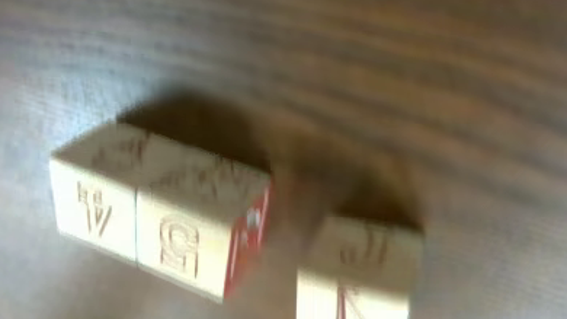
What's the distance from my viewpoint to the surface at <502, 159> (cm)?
Estimated at 12.0 centimeters.

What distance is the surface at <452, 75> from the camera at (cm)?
I'd estimate 11.6 centimeters.

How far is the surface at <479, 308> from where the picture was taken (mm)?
142 millimeters, roughly.

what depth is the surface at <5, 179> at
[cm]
Looks like 20.1 centimeters.

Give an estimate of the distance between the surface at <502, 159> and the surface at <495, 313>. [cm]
About 5.2 centimeters, straight-line.

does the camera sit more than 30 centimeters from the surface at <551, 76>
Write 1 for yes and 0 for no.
0

